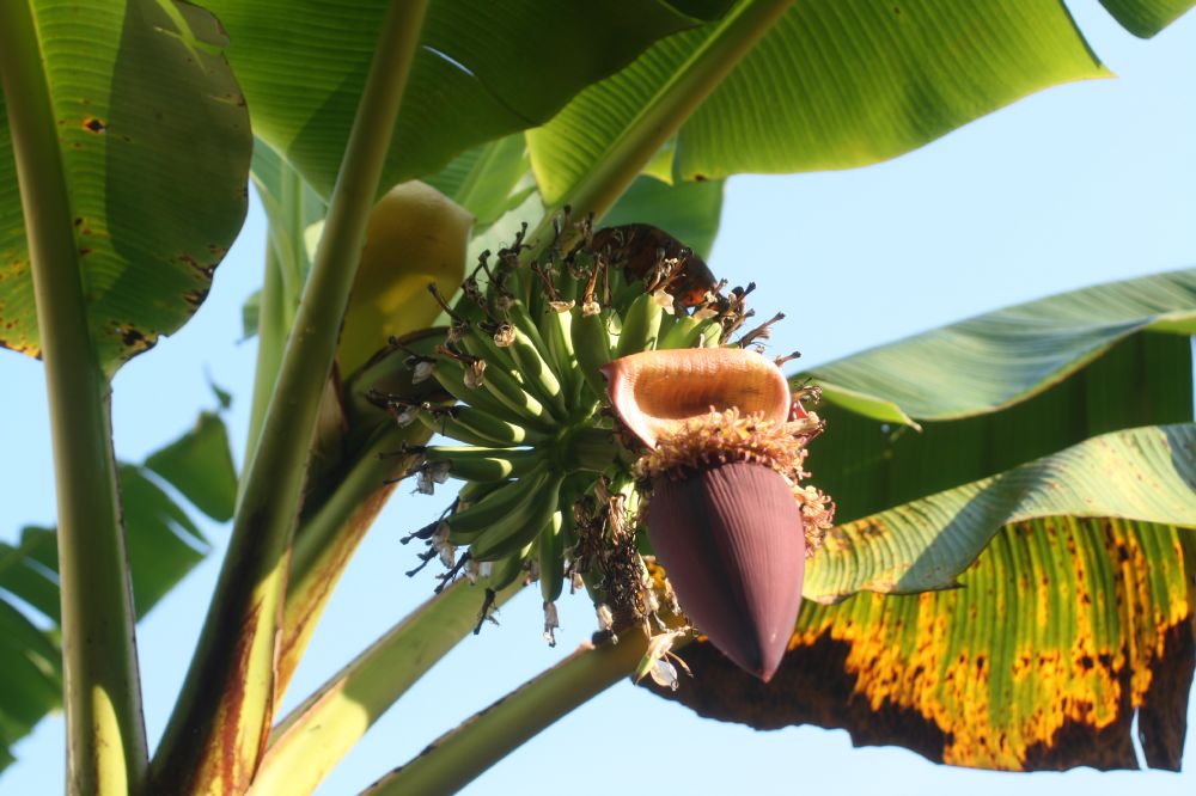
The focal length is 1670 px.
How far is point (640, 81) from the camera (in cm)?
165.4
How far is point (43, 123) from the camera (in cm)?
138.1
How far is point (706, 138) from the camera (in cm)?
177.6
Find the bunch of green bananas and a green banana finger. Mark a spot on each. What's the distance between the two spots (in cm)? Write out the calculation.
Bunch of green bananas: at (555, 405), depth ≈ 134.1 cm
Green banana finger: at (477, 427), depth ≈ 132.6 cm
Gap across the image ≈ 6.4 cm
Depth gap = 134.1 - 132.6 = 1.5 cm
Straight-line distance = √(gap across the image² + depth gap²) = √(6.4² + 1.5²) = 6.6 cm
